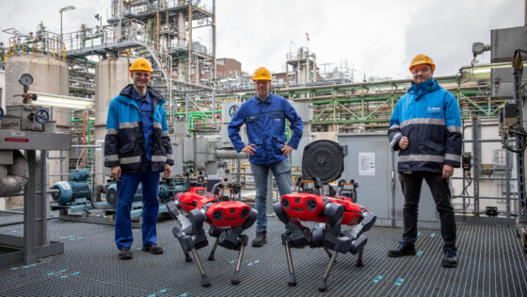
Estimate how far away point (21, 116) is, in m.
3.100
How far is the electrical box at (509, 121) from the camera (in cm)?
320.3
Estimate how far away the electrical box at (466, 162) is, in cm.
616.0
